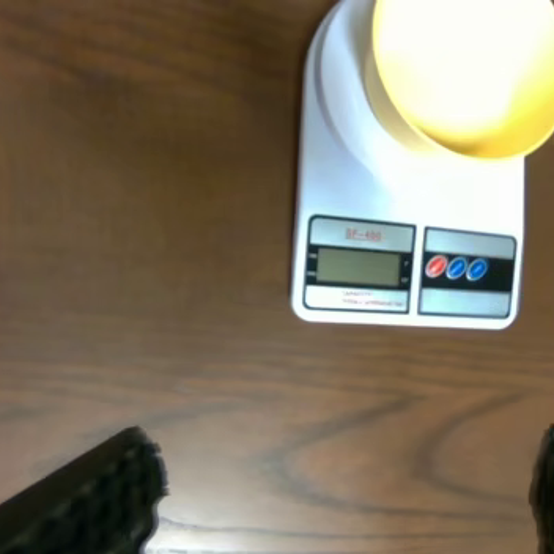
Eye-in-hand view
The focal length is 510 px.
If the robot shifts sideways to the camera's right, does it go toward or away from the scale seen at [413, 236]?
Answer:
toward
If a marble started at the scale seen at [413, 236] and rolled straight toward the right edge of the photo, would it cross the photo's centre line?
Answer:
no
